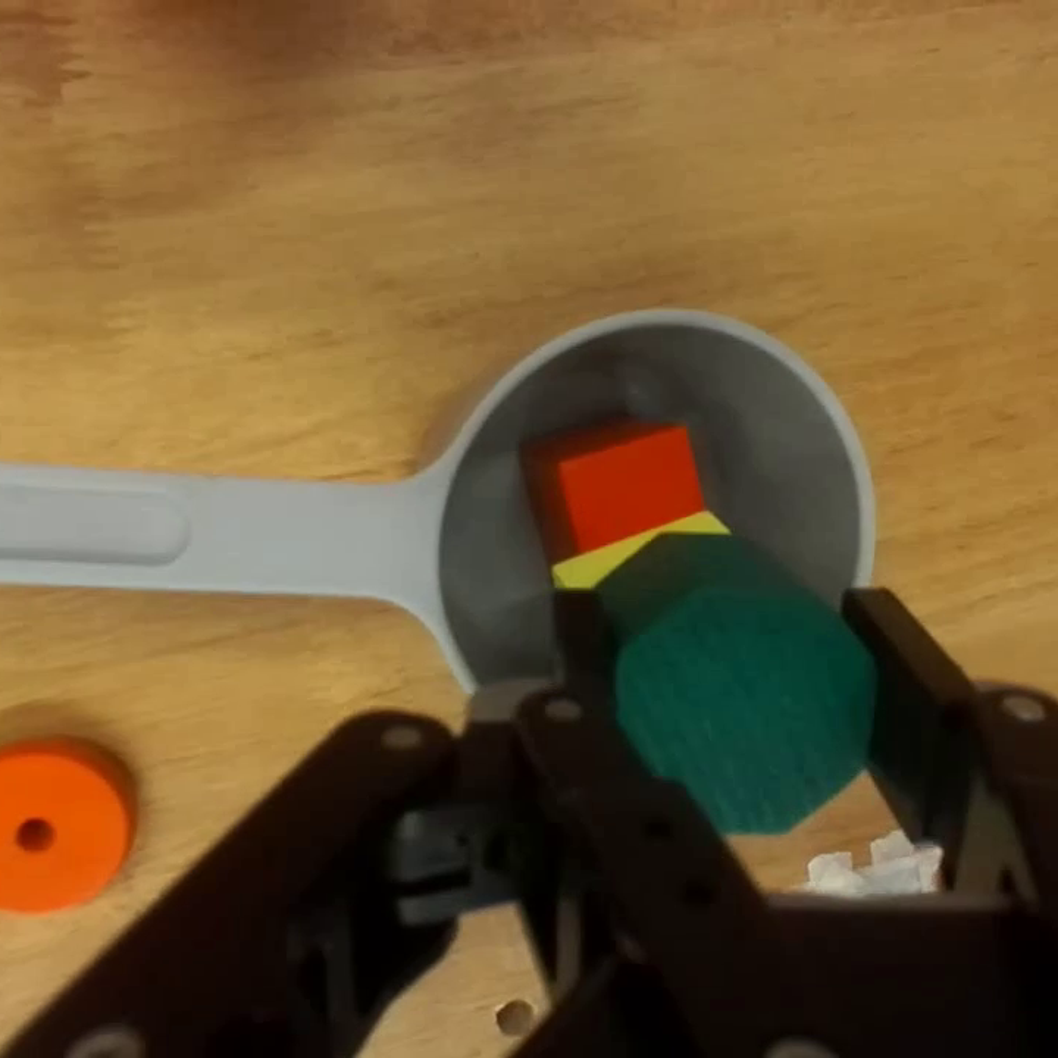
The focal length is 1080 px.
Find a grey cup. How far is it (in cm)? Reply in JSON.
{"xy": [783, 454], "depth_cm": 21.6}
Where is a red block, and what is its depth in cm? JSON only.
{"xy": [628, 484], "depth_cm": 21.4}
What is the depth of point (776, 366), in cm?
19.6
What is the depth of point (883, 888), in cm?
29.0
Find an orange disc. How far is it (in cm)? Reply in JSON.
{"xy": [34, 801], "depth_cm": 21.9}
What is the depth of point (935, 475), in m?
0.274
